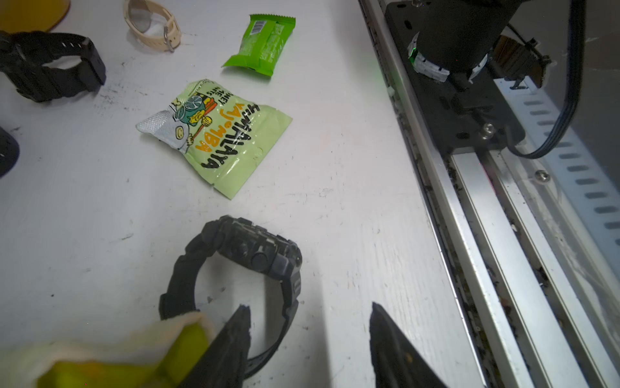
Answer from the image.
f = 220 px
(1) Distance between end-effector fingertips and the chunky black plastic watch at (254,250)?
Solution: Approximately 4 centimeters.
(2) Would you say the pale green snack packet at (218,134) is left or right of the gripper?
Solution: Left.
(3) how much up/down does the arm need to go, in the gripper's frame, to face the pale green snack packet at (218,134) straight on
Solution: Up 4 centimeters.
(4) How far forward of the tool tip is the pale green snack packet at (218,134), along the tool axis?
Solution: Approximately 13 centimeters.
